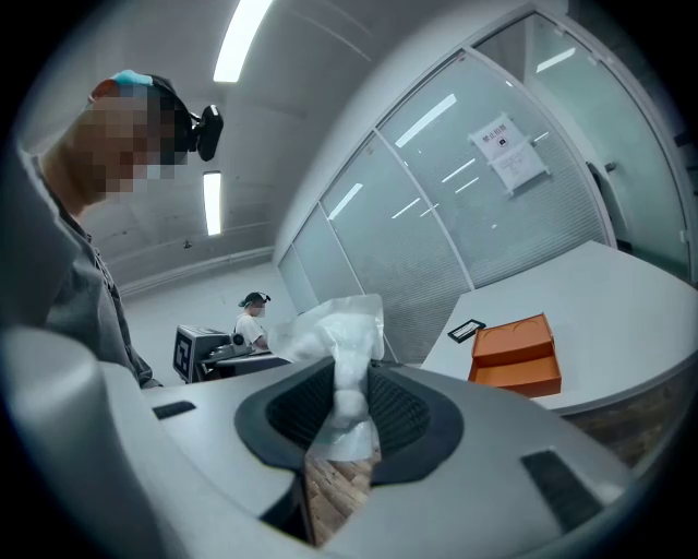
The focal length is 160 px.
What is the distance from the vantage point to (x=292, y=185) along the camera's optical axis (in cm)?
230.2

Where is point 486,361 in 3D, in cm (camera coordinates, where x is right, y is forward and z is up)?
(41.1, 37.7, -25.7)

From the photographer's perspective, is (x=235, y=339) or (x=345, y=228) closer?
(x=235, y=339)

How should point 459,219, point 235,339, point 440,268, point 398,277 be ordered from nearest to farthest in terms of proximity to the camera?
point 235,339 → point 459,219 → point 440,268 → point 398,277

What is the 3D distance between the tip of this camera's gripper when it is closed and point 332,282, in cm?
219.0

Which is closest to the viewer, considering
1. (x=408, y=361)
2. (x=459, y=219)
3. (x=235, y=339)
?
(x=235, y=339)

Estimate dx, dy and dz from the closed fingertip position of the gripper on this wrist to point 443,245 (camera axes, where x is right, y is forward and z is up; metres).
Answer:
(0.732, 1.063, 0.298)

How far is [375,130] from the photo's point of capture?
1211mm

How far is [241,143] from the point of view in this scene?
1.737m

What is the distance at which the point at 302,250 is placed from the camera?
8.578ft

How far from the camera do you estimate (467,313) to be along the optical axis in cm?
80.2

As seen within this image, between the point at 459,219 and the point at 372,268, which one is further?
the point at 372,268

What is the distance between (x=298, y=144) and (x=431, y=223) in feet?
7.177

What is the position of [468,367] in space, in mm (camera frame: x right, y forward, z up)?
(401, 446, -308)

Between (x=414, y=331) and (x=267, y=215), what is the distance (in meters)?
3.508

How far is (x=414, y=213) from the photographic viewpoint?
1256mm

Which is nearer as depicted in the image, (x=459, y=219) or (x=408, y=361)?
(x=459, y=219)

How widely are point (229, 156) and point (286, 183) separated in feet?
3.283

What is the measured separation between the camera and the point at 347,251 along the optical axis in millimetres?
1917

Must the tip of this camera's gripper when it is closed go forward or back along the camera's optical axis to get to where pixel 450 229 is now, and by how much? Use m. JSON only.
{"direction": "forward", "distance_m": 0.997}

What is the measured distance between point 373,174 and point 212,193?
1840mm

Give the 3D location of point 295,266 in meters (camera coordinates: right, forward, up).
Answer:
(-1.018, 2.955, 0.178)

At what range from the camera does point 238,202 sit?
2.662 meters

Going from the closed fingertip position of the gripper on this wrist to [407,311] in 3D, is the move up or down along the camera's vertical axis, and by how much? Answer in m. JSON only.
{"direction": "down", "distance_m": 0.295}

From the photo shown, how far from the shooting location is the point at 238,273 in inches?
125.04

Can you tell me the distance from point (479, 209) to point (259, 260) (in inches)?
156.23

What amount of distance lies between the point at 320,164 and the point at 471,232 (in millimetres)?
1820
